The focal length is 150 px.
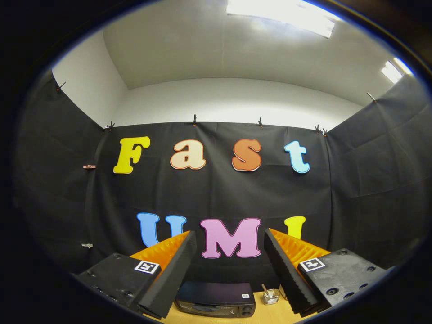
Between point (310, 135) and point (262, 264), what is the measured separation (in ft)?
3.602

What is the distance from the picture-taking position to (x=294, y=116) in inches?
53.44

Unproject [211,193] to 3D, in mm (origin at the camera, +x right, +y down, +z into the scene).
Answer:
(-26, 201, 787)

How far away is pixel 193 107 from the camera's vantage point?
1.414 meters

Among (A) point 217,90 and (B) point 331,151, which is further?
(A) point 217,90

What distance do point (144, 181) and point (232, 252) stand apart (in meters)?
0.698

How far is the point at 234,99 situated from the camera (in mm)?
1443

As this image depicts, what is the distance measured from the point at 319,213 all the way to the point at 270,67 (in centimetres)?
191.3

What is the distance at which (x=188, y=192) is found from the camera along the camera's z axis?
0.786m

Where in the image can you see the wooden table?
(263, 314)

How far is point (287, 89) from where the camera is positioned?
5.011ft

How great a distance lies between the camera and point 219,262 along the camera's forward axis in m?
0.642

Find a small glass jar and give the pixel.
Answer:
(270, 295)

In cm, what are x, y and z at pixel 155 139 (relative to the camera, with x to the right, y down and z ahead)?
(-39.8, -17.0, 88.7)

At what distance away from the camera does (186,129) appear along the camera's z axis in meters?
0.921

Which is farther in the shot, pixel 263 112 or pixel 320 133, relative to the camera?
pixel 263 112

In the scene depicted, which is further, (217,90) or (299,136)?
(217,90)

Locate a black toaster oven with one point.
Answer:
(215, 298)

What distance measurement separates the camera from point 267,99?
1441 millimetres

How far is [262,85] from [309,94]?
2.313 ft
